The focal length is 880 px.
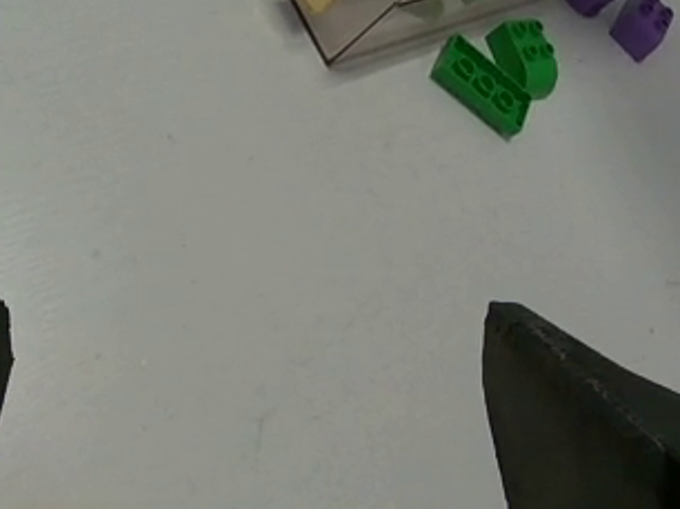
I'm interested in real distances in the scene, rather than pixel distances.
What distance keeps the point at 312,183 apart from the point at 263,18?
95 millimetres

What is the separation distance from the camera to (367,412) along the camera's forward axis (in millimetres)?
414

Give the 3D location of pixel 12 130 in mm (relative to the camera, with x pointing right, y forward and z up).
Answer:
(-139, 359, 53)

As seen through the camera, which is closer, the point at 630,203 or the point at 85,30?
the point at 85,30

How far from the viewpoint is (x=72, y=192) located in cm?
36.6

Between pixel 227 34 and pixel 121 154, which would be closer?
pixel 121 154

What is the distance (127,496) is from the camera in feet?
1.107

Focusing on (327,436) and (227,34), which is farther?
(227,34)

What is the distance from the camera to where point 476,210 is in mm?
500

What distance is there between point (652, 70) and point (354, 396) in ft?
1.262

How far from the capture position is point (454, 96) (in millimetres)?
521

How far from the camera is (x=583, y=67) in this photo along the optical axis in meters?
0.606

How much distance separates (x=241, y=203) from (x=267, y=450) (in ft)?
0.377

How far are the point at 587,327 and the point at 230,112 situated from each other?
0.245 metres

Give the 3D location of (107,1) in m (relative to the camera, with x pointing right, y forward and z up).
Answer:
(-0.111, 0.407, 0.122)

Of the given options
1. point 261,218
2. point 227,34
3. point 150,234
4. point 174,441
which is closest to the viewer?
point 174,441

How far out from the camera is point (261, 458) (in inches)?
14.75

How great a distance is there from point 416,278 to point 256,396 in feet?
0.384

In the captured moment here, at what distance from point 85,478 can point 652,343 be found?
360 mm

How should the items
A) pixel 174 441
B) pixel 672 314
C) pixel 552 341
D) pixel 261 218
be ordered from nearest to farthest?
pixel 552 341, pixel 174 441, pixel 261 218, pixel 672 314

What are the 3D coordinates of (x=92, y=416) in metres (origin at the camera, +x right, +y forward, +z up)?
(-0.098, 0.339, -0.064)

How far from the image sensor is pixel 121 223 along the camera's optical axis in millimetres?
374

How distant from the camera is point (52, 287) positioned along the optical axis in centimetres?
34.7
